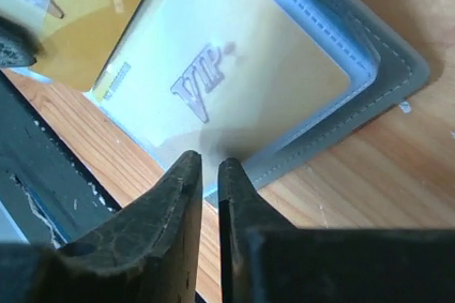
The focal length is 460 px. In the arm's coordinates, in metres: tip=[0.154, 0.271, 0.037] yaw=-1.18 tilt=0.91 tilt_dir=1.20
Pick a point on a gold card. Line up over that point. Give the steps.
Gold card: pixel (217, 77)
Where the gripper would land: (210, 161)
Offset right in the image ≈ 0.009 m
Offset up in the image ≈ 0.030 m
Image right, in the arm's axes = (cos(yaw), sin(yaw)) = (cos(-1.18), sin(-1.18)) = (0.381, -0.925)
Image up, in the arm's axes = (-sin(yaw), cos(yaw)) = (0.925, 0.381)
Move = offset right * image right + offset up * image up = 0.009 * (0.381, -0.925) + 0.030 * (0.925, 0.381) = (0.031, 0.003) m
Target = tip + move = (0.154, 0.271) + (0.031, 0.003) = (0.185, 0.274) m
Length of the move = sqrt(0.031^2 + 0.003^2) = 0.031 m
Already lined up (within 0.02 m)? 0.031 >= 0.02, so no
